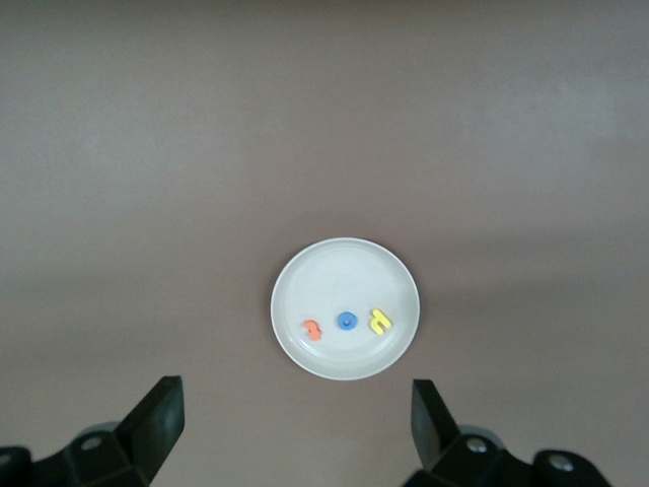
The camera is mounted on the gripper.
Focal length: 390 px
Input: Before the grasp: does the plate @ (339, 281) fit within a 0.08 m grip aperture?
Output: no
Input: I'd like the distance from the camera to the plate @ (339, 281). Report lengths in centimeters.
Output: 53.7 cm
